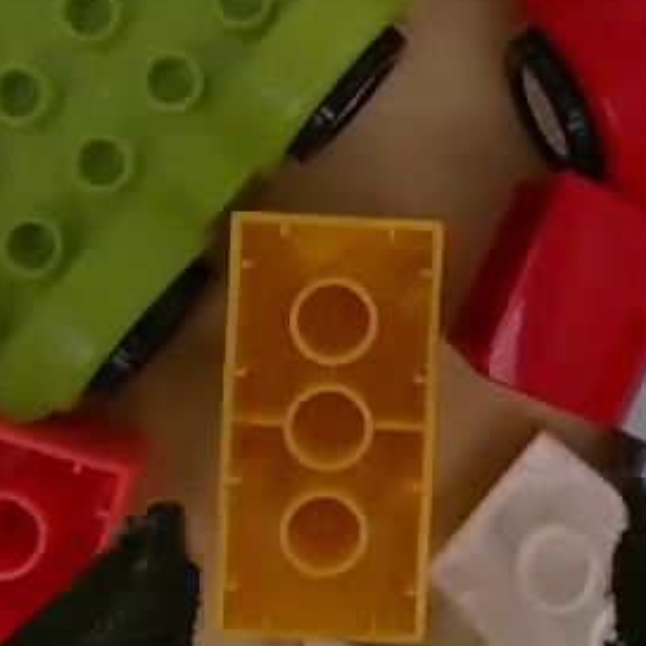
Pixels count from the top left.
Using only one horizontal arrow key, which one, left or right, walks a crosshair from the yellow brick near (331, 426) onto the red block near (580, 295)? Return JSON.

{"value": "right"}

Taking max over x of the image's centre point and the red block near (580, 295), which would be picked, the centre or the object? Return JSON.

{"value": "the object"}

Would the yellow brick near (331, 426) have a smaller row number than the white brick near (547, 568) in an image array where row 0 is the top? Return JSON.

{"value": "yes"}

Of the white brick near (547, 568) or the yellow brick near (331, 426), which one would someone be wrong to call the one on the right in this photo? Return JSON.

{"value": "the yellow brick"}

